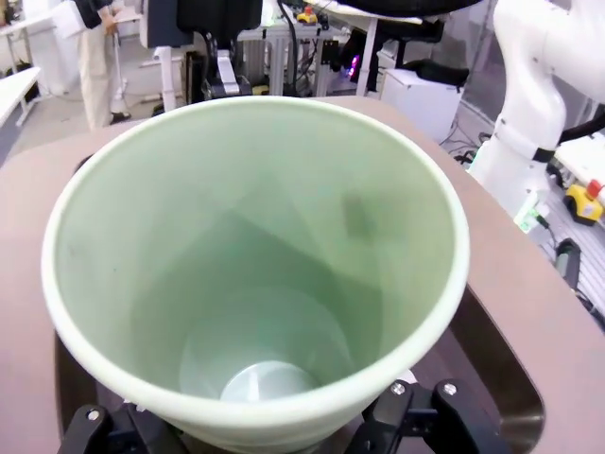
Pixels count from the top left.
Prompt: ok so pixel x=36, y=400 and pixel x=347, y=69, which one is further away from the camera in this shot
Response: Pixel x=347, y=69.

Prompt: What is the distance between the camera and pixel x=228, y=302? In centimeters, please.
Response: Around 13.4 centimeters.

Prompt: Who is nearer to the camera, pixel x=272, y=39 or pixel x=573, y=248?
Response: Pixel x=573, y=248.

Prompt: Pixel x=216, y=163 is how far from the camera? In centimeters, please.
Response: Around 11.0 centimeters.

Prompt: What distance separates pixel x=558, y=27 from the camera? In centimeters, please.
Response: Around 30.6 centimeters.

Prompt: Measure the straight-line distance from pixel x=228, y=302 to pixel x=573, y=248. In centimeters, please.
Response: Around 61.0 centimeters.

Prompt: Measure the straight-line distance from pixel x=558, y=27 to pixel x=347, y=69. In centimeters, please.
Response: Around 219.7 centimeters.

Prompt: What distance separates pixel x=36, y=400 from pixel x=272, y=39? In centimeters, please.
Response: Around 178.0 centimeters.

